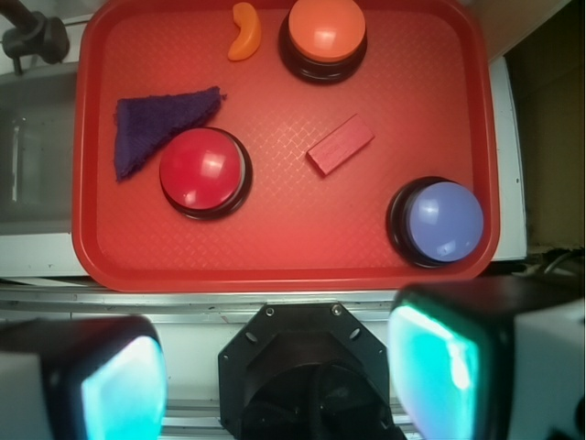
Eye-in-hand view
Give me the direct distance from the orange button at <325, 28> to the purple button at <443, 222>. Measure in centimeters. 19.9
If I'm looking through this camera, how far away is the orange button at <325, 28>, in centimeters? 26.0
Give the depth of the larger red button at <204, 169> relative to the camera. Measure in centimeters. 25.1
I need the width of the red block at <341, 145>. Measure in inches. 1.1
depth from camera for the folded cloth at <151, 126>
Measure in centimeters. 28.1
